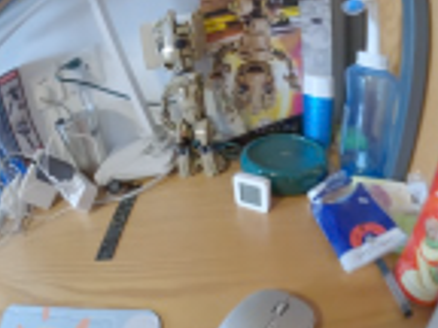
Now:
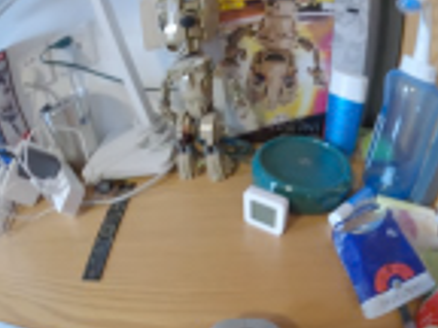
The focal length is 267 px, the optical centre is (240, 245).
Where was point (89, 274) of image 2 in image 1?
[102, 255]
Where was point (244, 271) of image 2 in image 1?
[236, 241]
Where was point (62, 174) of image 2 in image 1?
[76, 177]
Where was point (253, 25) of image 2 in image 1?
[235, 43]
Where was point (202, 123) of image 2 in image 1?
[196, 127]
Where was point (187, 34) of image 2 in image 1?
[180, 54]
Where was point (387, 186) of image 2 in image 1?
[362, 169]
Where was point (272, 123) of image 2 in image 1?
[257, 126]
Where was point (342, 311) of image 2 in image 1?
[323, 267]
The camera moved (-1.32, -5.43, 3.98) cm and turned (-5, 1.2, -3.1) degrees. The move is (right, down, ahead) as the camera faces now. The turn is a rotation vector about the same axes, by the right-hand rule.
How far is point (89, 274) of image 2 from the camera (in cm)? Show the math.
Match in image 1: (102, 255)
Lens distortion: too large to triangulate
Estimated depth ≈ 25.4 cm
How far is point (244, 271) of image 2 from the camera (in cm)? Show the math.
Match in image 1: (236, 241)
Lens distortion: small
With the camera's turn undone = (236, 241) rotated by (5, -1.2, 3.1) degrees = (231, 217)
Parallax in y = 217 − 271 = -54 px
Pixels from centre = 217 − 245 = -28 px
Depth = (focal length × move down − pixels from centre × move ahead) ÷ parallax = (267 × (-5.43) − (-28) × 3.98) ÷ (-54) = (-1449.81 − (-111.44)) ÷ (-54) = -1338.37 ÷ (-54) = 24.8 cm
